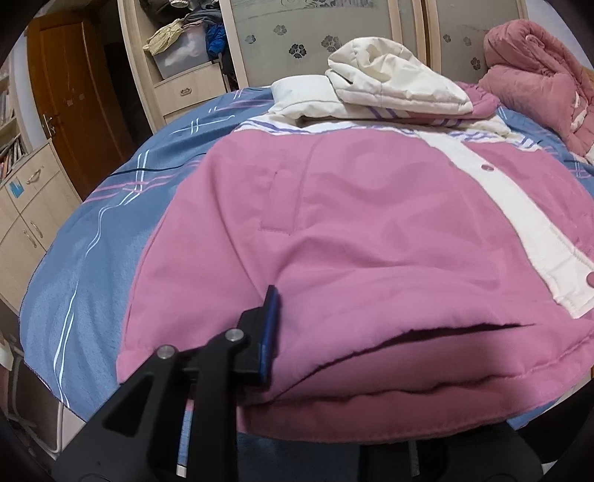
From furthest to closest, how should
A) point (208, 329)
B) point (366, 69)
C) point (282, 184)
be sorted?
point (366, 69) > point (282, 184) > point (208, 329)

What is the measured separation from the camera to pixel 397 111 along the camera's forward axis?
10.02 inches

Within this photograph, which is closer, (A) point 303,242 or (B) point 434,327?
(B) point 434,327

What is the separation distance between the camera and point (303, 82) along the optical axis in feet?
1.082

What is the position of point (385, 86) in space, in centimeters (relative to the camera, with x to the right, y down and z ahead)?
(11.3, -19.1, 23.0)

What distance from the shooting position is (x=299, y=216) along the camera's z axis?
128 millimetres

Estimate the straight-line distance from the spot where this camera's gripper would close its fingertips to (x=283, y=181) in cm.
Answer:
7.5

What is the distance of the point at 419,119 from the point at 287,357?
13.19 inches

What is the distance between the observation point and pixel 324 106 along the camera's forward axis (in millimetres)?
281

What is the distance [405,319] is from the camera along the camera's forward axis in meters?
0.070

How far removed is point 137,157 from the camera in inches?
10.62

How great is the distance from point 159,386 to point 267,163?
162 mm

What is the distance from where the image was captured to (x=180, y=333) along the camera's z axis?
0.316ft

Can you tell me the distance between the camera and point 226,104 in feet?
1.877

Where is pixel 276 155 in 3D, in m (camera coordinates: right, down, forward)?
(-0.017, -0.066, 0.181)

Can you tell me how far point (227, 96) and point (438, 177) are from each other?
2.406ft

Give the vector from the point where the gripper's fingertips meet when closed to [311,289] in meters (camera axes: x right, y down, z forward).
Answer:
(0.007, -0.011, -0.030)

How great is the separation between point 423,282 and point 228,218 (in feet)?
0.375

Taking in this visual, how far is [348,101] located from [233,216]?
0.235m

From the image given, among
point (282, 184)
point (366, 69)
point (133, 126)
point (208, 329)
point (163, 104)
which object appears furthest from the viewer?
point (133, 126)

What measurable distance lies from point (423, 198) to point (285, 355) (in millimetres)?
120

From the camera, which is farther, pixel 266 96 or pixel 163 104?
pixel 163 104

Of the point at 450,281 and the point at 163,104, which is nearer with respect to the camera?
the point at 450,281

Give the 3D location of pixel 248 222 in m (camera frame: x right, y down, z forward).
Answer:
(-0.030, -0.008, 0.135)

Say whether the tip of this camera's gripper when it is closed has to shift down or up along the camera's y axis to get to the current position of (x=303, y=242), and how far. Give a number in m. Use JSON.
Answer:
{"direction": "up", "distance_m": 0.031}

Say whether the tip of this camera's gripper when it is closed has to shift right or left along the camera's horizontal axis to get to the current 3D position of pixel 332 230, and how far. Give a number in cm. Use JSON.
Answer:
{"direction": "right", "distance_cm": 1.8}

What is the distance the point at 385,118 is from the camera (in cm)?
27.5
